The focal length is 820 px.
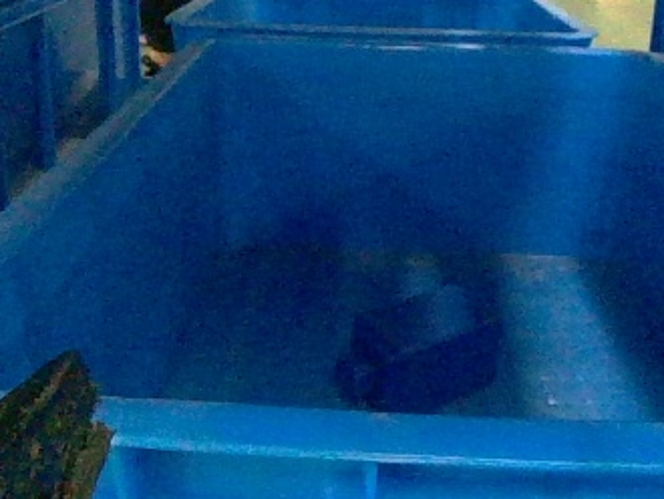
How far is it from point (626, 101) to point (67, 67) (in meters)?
0.501

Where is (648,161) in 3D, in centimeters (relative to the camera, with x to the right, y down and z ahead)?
(20.5, -5.7, 51.9)

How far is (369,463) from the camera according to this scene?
168mm

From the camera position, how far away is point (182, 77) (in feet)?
1.480

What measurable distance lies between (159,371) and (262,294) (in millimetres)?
126

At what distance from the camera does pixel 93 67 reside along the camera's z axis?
2.764ft

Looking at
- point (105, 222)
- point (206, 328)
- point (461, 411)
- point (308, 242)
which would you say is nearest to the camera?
point (105, 222)

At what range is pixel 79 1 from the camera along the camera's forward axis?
0.774 meters

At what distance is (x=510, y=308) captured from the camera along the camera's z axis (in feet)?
1.746

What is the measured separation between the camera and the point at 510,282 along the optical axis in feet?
1.837

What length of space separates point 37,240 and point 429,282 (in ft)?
1.127

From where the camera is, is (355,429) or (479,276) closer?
(355,429)

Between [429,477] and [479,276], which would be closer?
[429,477]

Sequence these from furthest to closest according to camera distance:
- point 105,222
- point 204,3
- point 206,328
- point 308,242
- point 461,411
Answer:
point 204,3 > point 308,242 > point 206,328 > point 461,411 > point 105,222

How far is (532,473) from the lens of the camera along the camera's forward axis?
0.543 feet

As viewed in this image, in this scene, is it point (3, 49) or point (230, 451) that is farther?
point (3, 49)

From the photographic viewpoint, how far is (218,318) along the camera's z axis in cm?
51.9

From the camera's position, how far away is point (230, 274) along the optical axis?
56.7 centimetres

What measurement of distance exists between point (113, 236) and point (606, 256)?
0.370m

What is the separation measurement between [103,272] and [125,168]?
50mm

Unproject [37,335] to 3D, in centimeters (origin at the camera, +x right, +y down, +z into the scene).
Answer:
(-9.2, 2.7, 26.2)

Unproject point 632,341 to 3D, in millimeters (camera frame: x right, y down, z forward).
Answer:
(183, 56, 492)

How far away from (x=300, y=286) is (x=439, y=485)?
38.7 cm
